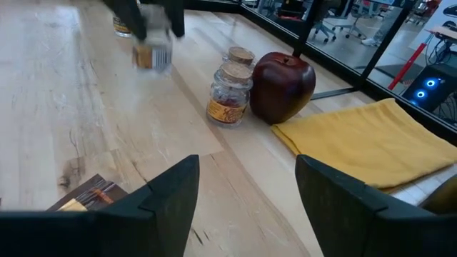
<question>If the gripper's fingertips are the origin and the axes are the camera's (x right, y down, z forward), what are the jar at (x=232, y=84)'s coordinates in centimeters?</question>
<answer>-0.7, -5.8, 10.7</answer>
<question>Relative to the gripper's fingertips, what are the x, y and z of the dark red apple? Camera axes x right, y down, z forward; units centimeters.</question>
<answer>4.3, -7.0, 11.6</answer>
